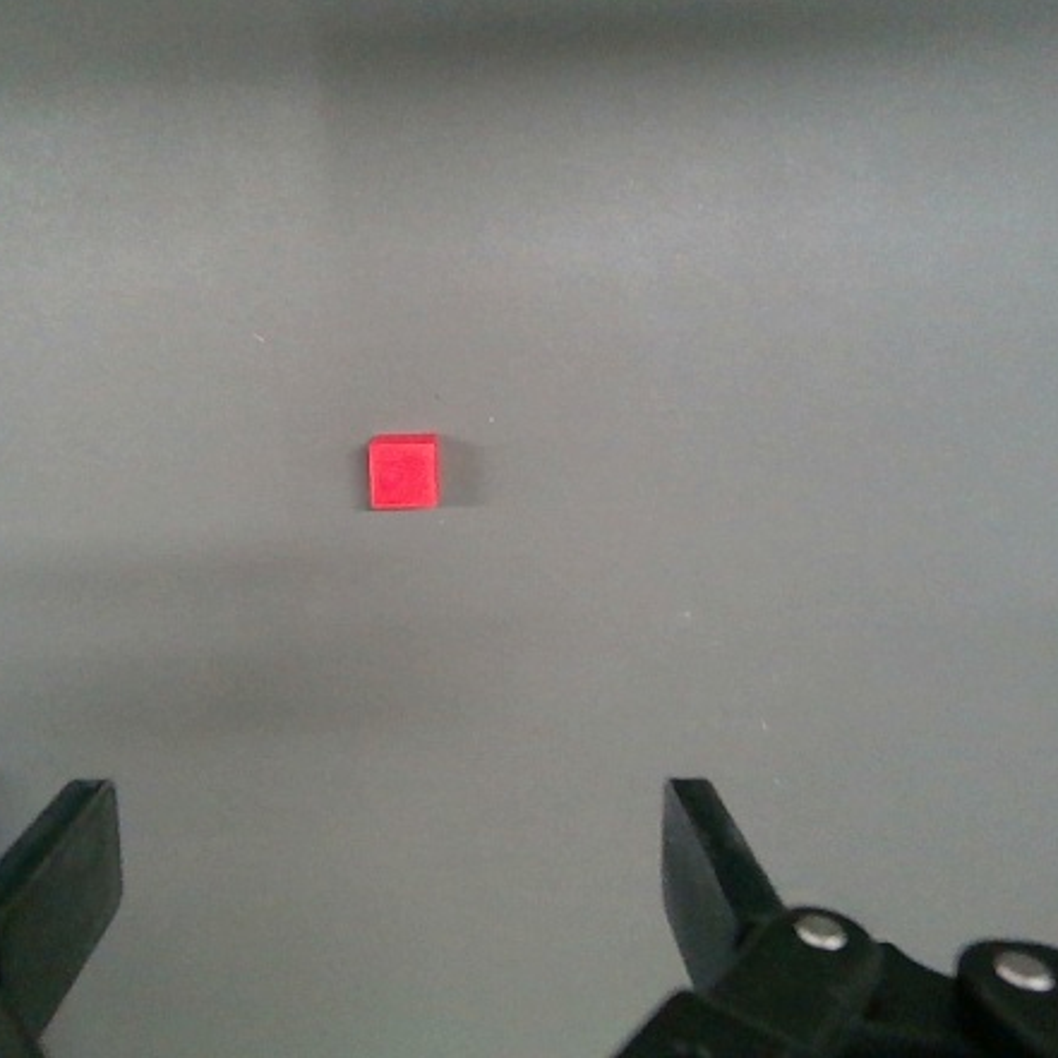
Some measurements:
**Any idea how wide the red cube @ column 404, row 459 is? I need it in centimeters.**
3.8 centimeters.

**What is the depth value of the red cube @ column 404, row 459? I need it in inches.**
20.9 inches.

